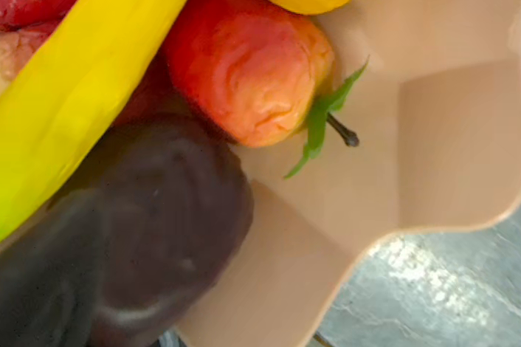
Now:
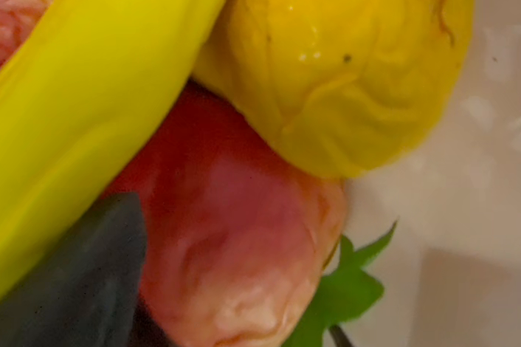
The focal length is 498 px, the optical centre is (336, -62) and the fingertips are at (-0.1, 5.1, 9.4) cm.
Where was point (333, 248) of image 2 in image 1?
[323, 66]
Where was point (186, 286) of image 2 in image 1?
[230, 91]
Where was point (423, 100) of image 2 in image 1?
out of view
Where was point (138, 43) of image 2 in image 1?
out of view
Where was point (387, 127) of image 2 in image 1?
out of view
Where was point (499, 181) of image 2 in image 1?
[440, 21]
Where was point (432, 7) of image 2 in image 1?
out of view
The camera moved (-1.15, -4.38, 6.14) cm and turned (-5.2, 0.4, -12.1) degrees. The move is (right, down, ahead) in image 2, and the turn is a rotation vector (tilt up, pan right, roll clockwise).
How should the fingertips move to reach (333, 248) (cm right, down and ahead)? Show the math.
Match in image 1: (323, 66)
Lens distortion: small
Without the rotation = (323, 66) rotated by (5.2, -0.4, 12.1) degrees = (298, 13)
Parallax in y = 13 - 248 = -235 px
Pixels from centre = 13 - (-62) = 75 px
Depth = (focal length × move down - pixels from centre × move ahead) / parallax = (498 × (-4.38) - 75 × 6.14) / (-235) = (-2181.24 - 460.5) / (-235) = -2641.74 / (-235) = 11.2 cm
Right of the camera ≈ -0.1 cm
Down from the camera ≈ 6.5 cm
From the fingertips = (right, down, depth) - fingertips = (-0.1, 6.5, 11.2) - (-0.1, 5.1, 9.4) = (0.0, 1.4, 1.8) cm
Is that point where the fingertips would close? no
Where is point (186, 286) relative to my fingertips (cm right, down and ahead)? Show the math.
Match in image 1: (230, 91)
Lens distortion: small
Without the rotation = (230, 91) rotated by (5.2, -0.4, 12.1) degrees = (204, 18)
Parallax in y = 18 - 286 = -268 px
Pixels from centre = 18 - (-62) = 80 px
Depth = (focal length × move down - pixels from centre × move ahead) / parallax = (498 × (-4.38) - 80 × 6.14) / (-268) = (-2181.24 - 491.2) / (-268) = -2672.44 / (-268) = 10.0 cm
Right of the camera ≈ -3.0 cm
Down from the camera ≈ 6.5 cm
From the fingertips = (right, down, depth) - fingertips = (-3.0, 6.5, 10.0) - (-0.1, 5.1, 9.4) = (-2.9, 1.4, 0.6) cm
Is that point where the fingertips would close? maybe
